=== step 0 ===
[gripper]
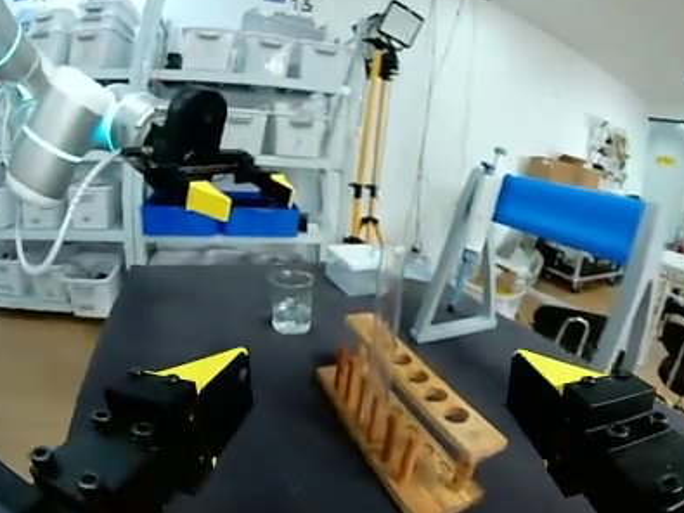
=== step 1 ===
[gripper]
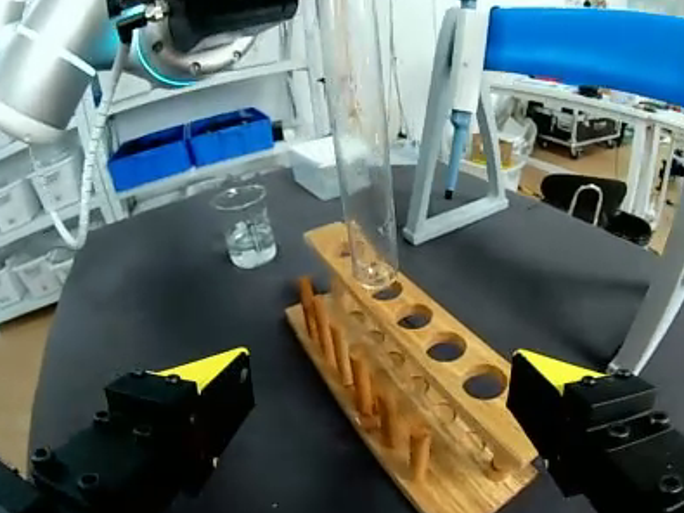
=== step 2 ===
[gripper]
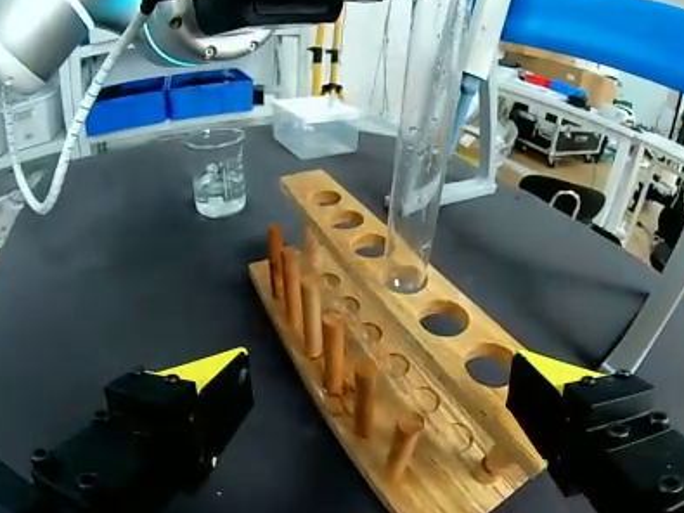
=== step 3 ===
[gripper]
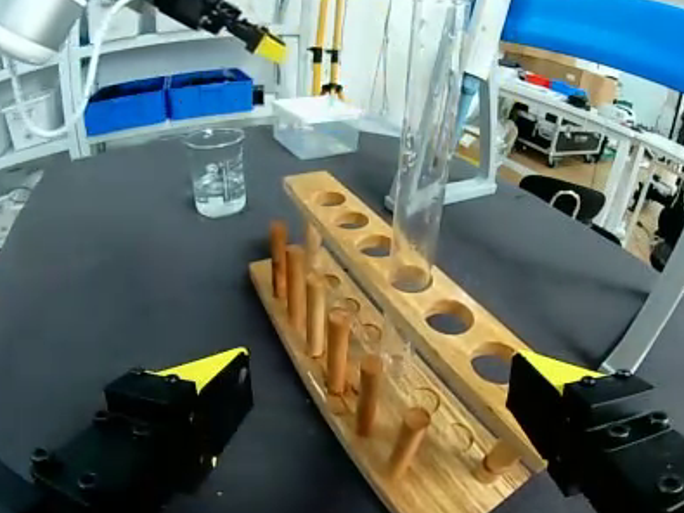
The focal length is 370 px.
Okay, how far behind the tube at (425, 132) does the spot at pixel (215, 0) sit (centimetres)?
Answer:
21 centimeters
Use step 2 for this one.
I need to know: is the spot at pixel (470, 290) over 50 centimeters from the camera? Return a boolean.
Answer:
False
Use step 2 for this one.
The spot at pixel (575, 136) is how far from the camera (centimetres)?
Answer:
278 centimeters
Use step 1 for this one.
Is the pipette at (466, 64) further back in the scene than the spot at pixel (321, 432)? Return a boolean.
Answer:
True
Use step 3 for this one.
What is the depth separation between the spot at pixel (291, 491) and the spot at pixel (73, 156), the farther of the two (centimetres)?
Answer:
121 centimeters
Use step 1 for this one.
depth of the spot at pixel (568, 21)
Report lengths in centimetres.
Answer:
21 centimeters
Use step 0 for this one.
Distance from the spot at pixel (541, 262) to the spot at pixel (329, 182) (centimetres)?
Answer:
205 centimeters
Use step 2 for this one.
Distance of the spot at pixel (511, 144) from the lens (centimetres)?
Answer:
278 centimeters
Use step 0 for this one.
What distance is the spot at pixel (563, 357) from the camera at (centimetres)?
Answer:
49 centimeters
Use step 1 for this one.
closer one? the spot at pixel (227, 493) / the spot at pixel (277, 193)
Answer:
The spot at pixel (227, 493)
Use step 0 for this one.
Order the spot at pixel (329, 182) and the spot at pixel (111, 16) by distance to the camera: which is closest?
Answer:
The spot at pixel (111, 16)
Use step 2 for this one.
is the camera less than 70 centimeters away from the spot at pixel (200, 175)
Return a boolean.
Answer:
True
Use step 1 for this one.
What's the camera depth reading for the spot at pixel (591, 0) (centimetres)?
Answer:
288 centimeters
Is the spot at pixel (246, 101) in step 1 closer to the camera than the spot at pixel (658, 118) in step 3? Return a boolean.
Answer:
True
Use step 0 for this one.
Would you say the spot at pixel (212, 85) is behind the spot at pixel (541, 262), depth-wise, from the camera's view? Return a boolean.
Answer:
False
